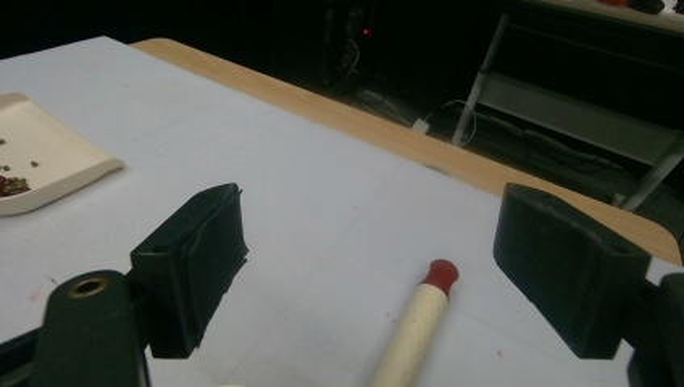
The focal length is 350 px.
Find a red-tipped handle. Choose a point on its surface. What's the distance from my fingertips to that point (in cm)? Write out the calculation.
Where the fingertips would meet: pixel (369, 213), depth: about 11.2 cm
Red-tipped handle: pixel (420, 318), depth: about 21.9 cm
Ahead = object depth - fingertip depth = 21.9 - 11.2 = 10.7 cm
Right of the fingertips: about 4.1 cm
Down from the fingertips: about 7.2 cm
Straight-line distance = sqrt(ahead^2 + right^2 + down^2) = sqrt(10.7^2 + 4.1^2 + 7.2^2) = 13.5 cm
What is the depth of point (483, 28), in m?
1.461
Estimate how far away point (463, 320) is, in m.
0.246
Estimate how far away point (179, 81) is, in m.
0.463
